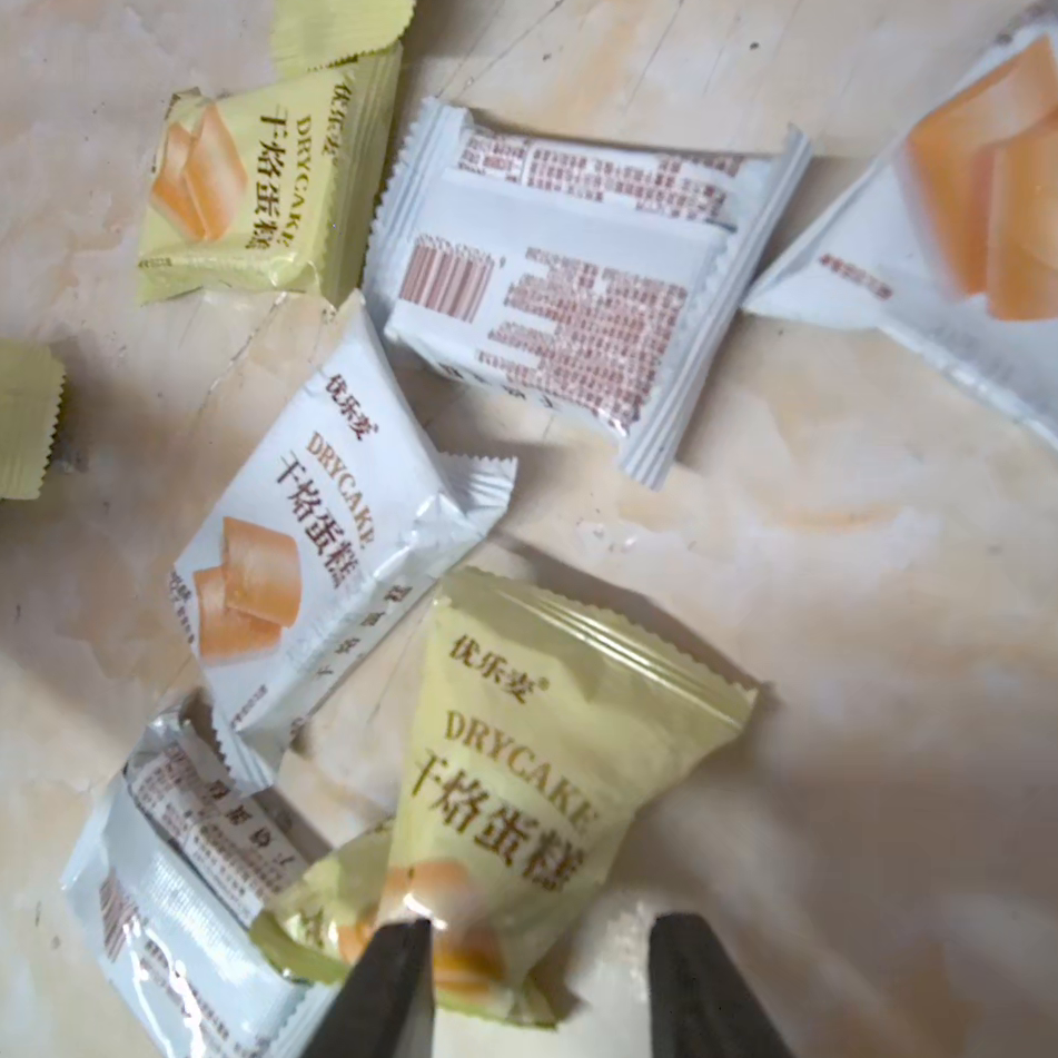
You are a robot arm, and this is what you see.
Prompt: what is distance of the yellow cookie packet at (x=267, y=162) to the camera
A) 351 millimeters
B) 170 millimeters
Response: B

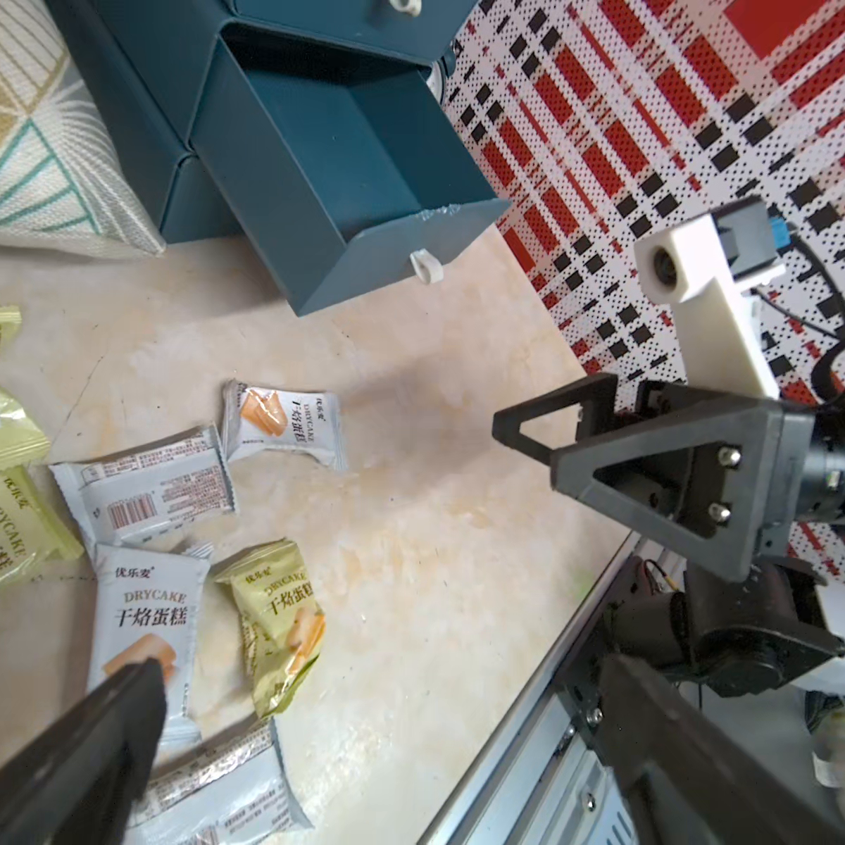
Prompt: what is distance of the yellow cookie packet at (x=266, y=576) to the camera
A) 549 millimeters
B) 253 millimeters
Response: B

